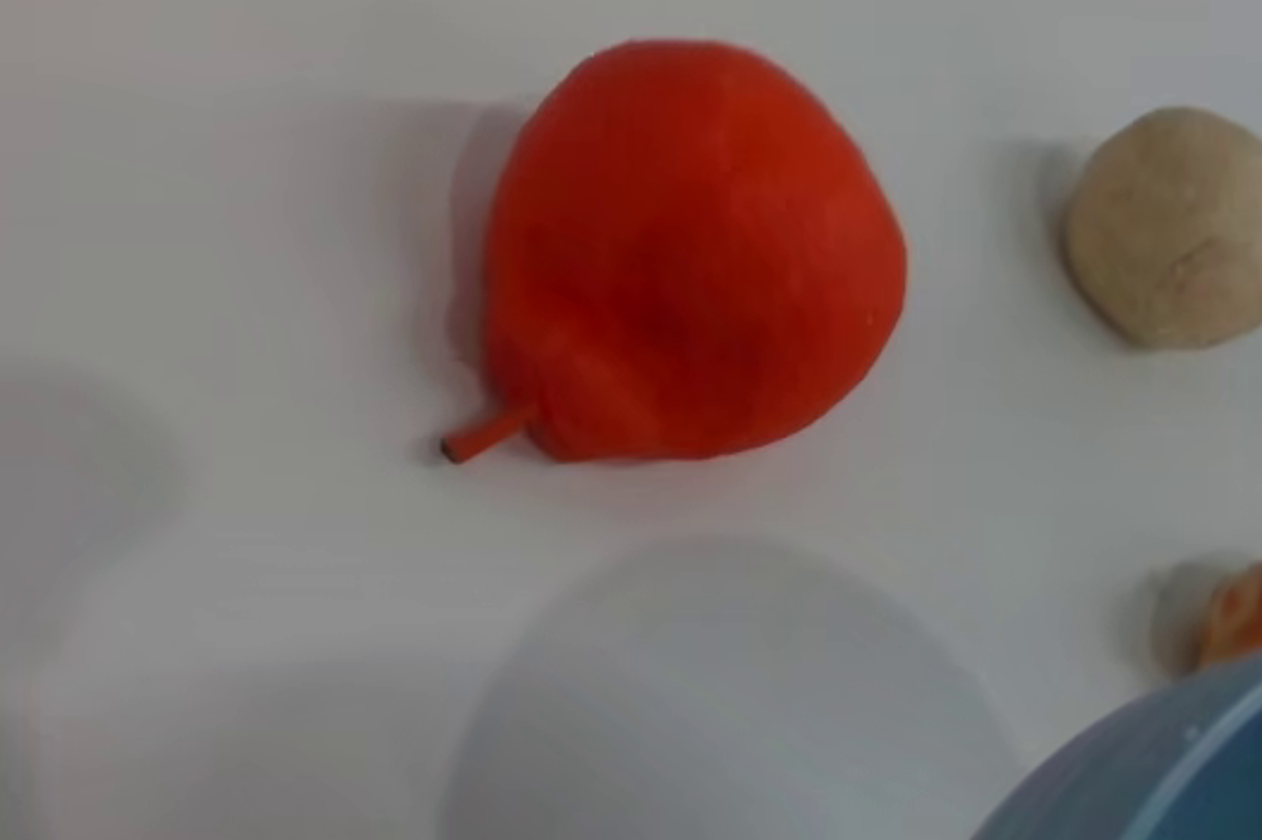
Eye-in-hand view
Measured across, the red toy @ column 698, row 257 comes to 0.080 m.
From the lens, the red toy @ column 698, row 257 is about 0.265 m away.
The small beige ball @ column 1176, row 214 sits 0.363 m from the camera.
